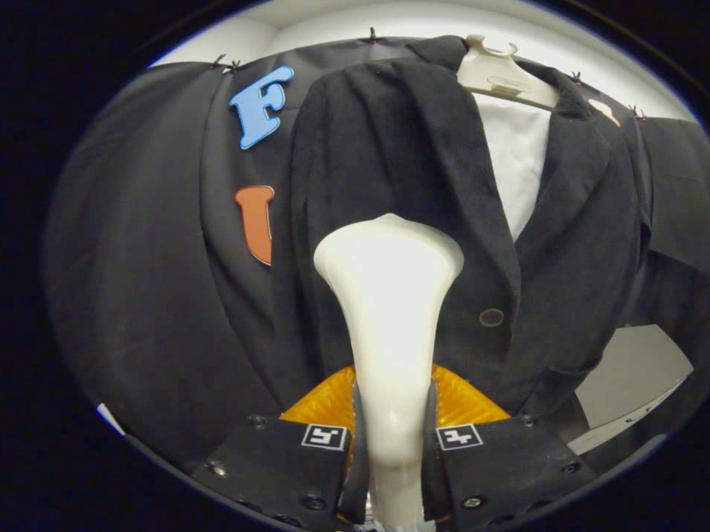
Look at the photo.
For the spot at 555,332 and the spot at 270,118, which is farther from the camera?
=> spot at 270,118
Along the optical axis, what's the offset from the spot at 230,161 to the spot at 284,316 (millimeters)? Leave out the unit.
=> -437
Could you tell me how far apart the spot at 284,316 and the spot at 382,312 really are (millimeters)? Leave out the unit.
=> 156
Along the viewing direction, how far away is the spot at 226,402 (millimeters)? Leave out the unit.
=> 787
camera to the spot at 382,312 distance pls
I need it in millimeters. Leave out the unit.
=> 119
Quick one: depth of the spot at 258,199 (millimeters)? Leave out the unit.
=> 695
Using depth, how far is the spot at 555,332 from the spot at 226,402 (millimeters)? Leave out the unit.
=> 1207
